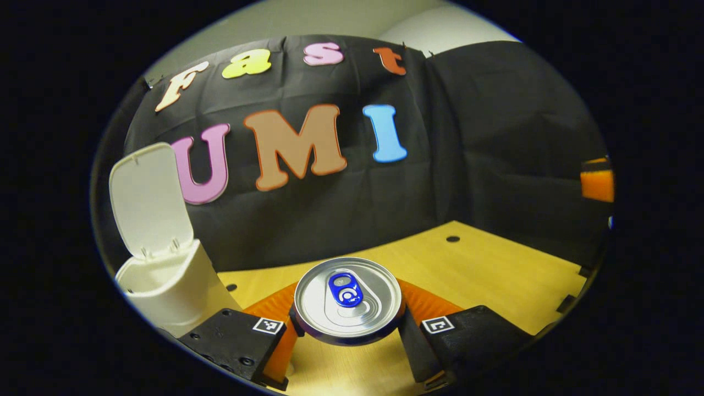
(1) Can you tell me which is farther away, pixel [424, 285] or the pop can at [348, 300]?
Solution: pixel [424, 285]
